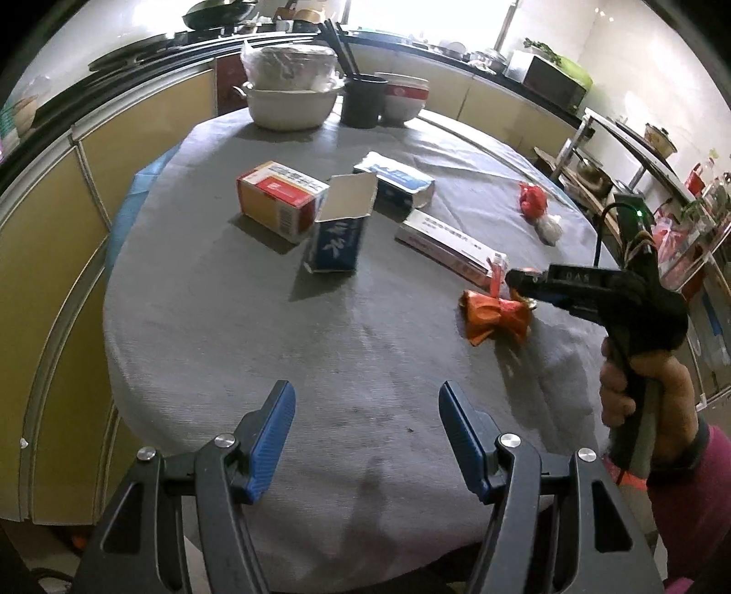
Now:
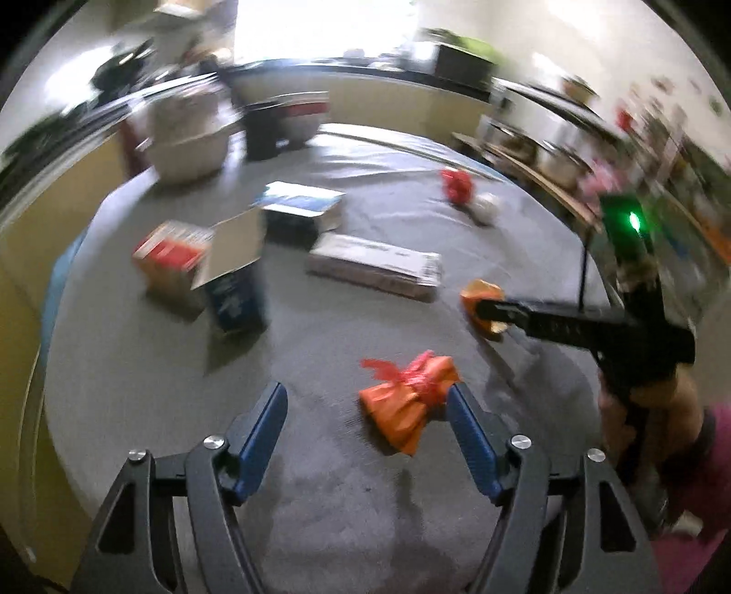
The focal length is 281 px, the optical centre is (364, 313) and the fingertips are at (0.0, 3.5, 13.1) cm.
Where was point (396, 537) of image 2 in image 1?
[423, 478]
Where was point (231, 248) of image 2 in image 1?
[346, 200]
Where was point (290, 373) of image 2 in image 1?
[367, 317]
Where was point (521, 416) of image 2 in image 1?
[541, 413]
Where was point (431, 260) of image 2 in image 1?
[499, 258]
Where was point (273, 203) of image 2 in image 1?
[377, 171]
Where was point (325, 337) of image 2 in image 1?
[402, 296]
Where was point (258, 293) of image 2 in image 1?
[358, 243]
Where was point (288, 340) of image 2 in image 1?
[371, 290]
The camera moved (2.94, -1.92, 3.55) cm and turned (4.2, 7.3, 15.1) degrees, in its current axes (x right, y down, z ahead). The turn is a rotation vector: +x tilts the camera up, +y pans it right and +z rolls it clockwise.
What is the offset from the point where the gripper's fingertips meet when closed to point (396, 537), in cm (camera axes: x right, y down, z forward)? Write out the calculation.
Same point in image 1: (423, 478)
Lens distortion: too large to triangulate
Estimated depth ≈ 12.7 cm
Right of the camera ≈ 1.9 cm
Down from the camera ≈ 13.3 cm
From the fingertips = (right, down, depth) - fingertips = (1.9, 13.3, 12.7) - (0.0, 3.5, 13.1) = (1.9, 9.8, -0.4) cm
Between the fingers? no
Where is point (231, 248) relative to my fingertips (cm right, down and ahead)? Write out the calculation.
Same point in image 1: (346, 200)
Lens distortion: too large to triangulate
Estimated depth ≈ 16.1 cm
Right of the camera ≈ -8.4 cm
Down from the camera ≈ -4.1 cm
From the fingertips = (right, down, depth) - fingertips = (-8.4, -4.1, 16.1) - (0.0, 3.5, 13.1) = (-8.4, -7.6, 3.0) cm
Between the fingers? no
